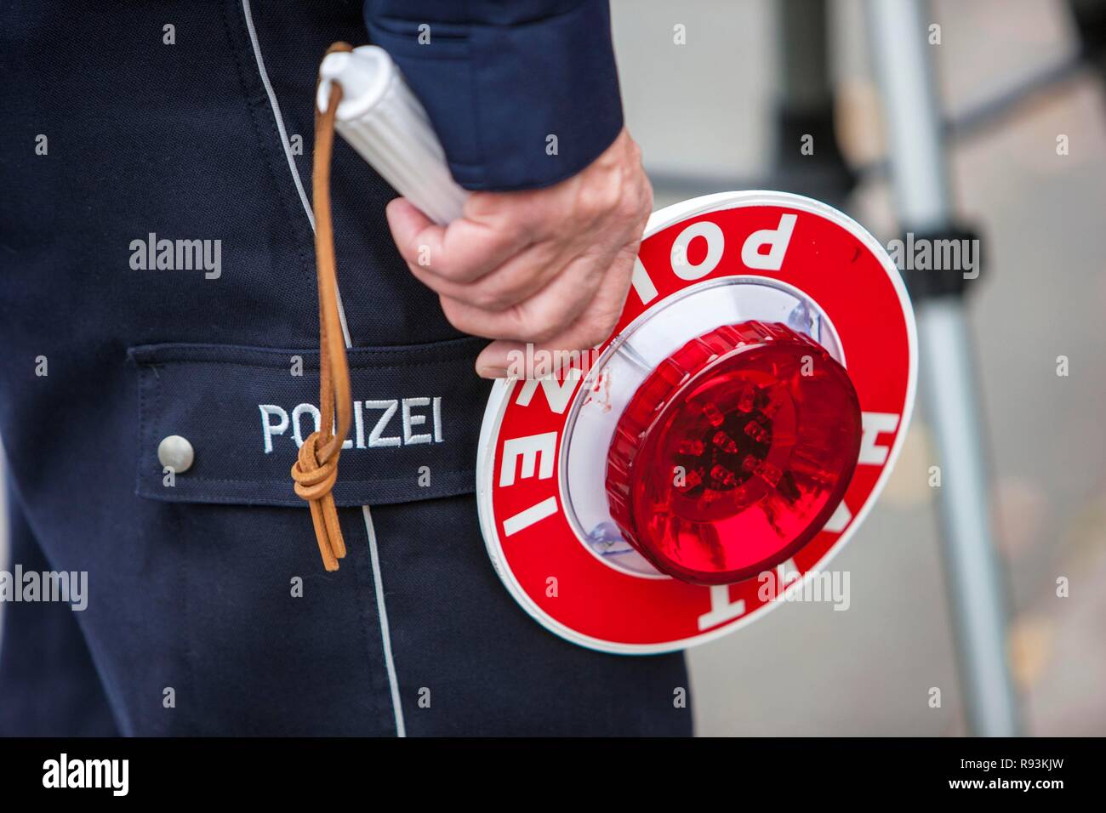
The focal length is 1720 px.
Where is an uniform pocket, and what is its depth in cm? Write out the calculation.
Pixel: (283, 412)
Edge pixels: (140, 425), (482, 415)
Apparent size = sqrt((482 - 140)**2 + (425 - 415)**2) = 342 px
Actual size ~ 12.5 cm
Distance = focal length * actual size / apparent size = 1720 * 12.5 / 342 = 62.9 cm
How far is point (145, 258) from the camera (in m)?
0.62
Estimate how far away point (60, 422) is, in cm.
67.3
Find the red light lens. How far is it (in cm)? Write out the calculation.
Pixel: (734, 452)
Edge pixels: (646, 556), (823, 349)
Apparent size = sqrt((823 - 646)**2 + (556 - 349)**2) = 272 px
Actual size ~ 9.6 cm
Distance = focal length * actual size / apparent size = 1720 * 9.6 / 272 = 60.7 cm
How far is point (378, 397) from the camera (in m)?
0.62
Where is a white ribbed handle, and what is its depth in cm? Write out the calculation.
Pixel: (390, 129)
Edge pixels: (338, 54), (453, 218)
Apparent size = sqrt((453 - 338)**2 + (218 - 54)**2) = 200 px
Actual size ~ 6.3 cm
Distance = focal length * actual size / apparent size = 1720 * 6.3 / 200 = 54.2 cm
